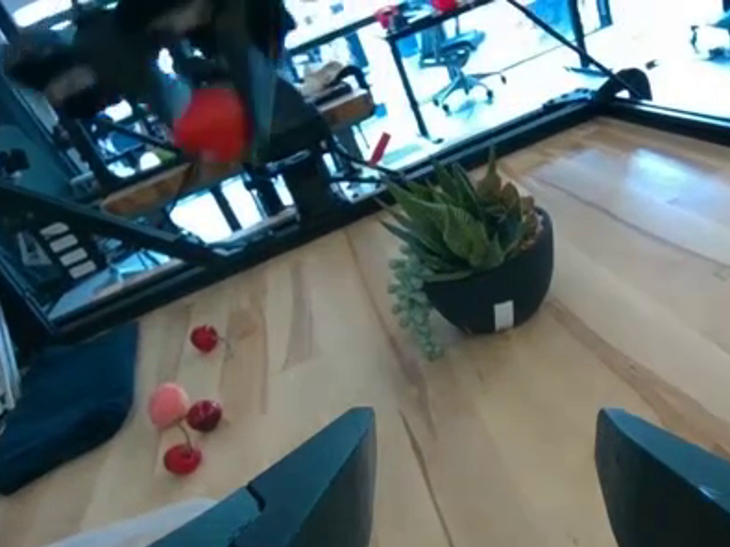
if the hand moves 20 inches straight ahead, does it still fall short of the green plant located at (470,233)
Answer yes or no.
No.
